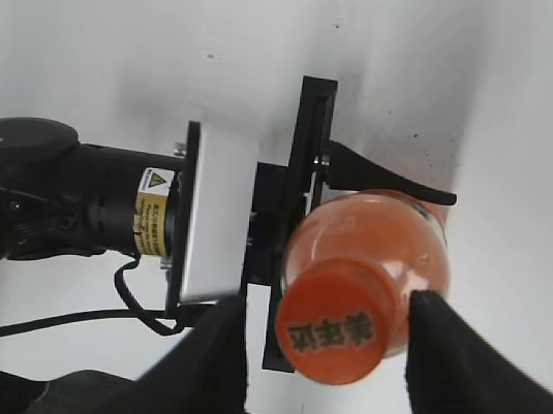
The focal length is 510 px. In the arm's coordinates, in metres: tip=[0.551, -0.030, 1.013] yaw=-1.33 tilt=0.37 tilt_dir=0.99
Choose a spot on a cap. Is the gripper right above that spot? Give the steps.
Cap: at (333, 327)
Where the gripper would land: (328, 330)
Error right in the picture ≈ 0.001 m
Error up in the picture ≈ 0.002 m
Picture right, in the arm's axes = (cos(yaw), sin(yaw)) = (cos(-1.33), sin(-1.33)) = (0.238, -0.971)
Picture up, in the arm's axes = (-sin(yaw), cos(yaw)) = (0.971, 0.238)
Move = error right × picture right + error up × picture up = 0.001 × (0.238, -0.971) + 0.002 × (0.971, 0.238) = (0.002, 0.000) m
Target = tip + move = (0.551, -0.030) + (0.002, 0.000) = (0.553, -0.030) m
Distance to move = √(0.002² + 0.000²) = 0.002 m
Lined up (within 0.02 m)? 0.002 < 0.02, so yes
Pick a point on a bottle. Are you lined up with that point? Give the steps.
Bottle: at (403, 237)
Where the gripper would land: (328, 330)
Error right in the picture ≈ 0.014 m
Error up in the picture ≈ 0.016 m
Picture right, in the arm's axes = (cos(yaw), sin(yaw)) = (cos(-1.33), sin(-1.33)) = (0.238, -0.971)
Picture up, in the arm's axes = (-sin(yaw), cos(yaw)) = (0.971, 0.238)
Move = error right × picture right + error up × picture up = 0.014 × (0.238, -0.971) + 0.016 × (0.971, 0.238) = (0.019, -0.010) m
Target = tip + move = (0.551, -0.030) + (0.019, -0.010) = (0.570, -0.040) m
Distance to move = √(0.019² + (-0.010)²) = 0.021 m
Lined up (within 0.02 m)? 0.021 ≥ 0.02, so no
